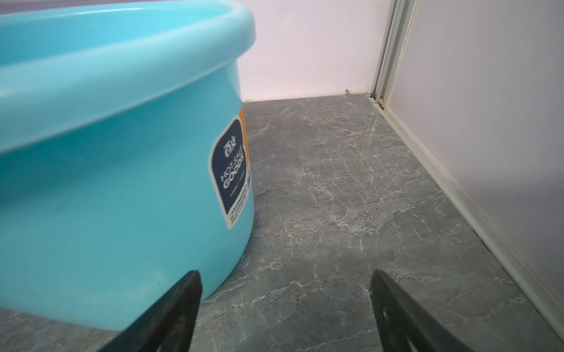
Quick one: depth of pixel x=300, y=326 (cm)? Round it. About 16 centimeters
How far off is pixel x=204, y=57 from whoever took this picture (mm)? About 76 millimeters
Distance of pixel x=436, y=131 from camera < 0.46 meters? Yes
